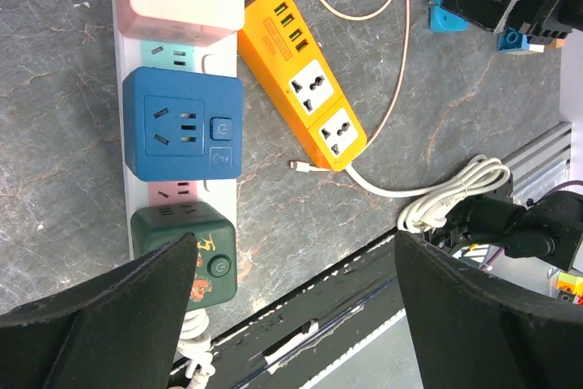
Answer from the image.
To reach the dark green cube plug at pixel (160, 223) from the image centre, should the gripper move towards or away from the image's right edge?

away from

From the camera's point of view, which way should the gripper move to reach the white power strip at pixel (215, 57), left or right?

left

